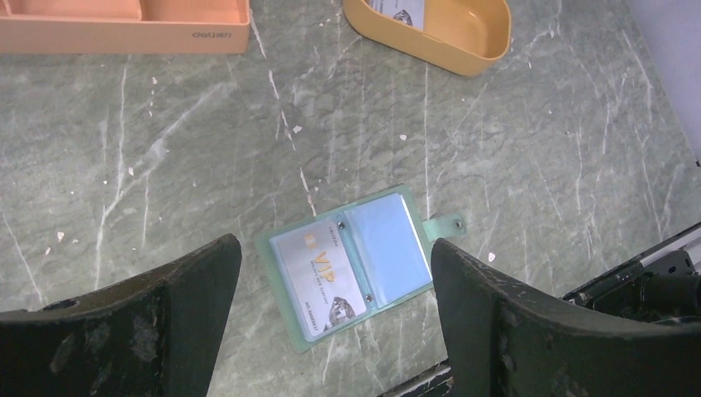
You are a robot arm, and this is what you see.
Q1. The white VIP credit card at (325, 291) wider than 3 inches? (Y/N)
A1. N

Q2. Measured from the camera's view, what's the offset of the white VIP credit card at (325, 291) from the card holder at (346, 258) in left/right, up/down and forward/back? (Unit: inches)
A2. 0.7 inches left, 1.0 inches down, 0.5 inches back

